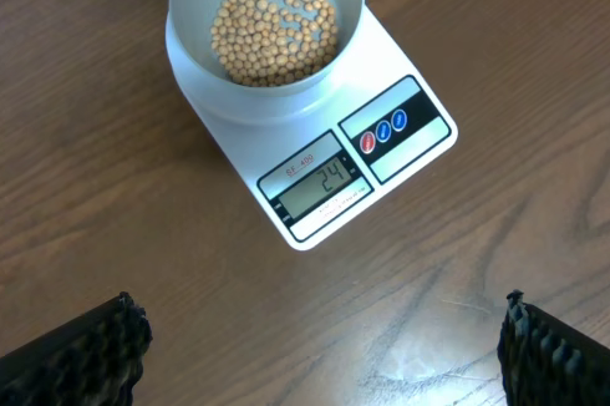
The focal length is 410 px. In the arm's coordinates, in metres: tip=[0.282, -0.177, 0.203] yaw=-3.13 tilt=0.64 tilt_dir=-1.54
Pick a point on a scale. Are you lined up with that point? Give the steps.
Scale: at (341, 137)
Spot straight below the gripper: (328, 278)
Offset right in the image: about 0.009 m
Offset up in the image: about 0.101 m
Image right, in the arm's axes = (cos(yaw), sin(yaw)) = (cos(-3.13), sin(-3.13)) = (-1.000, -0.012)
Image up, in the arm's axes = (-sin(yaw), cos(yaw)) = (0.012, -1.000)
Move = offset right * image right + offset up * image up = 0.009 * (-1.000, -0.012) + 0.101 * (0.012, -1.000) = (-0.008, -0.101) m
New position = tip + move = (0.282, -0.177) + (-0.008, -0.101) = (0.274, -0.278) m
Length of the move = sqrt((-0.008)^2 + (-0.101)^2) = 0.101 m
Lined up (within 0.02 m)? 0.101 >= 0.02, so no
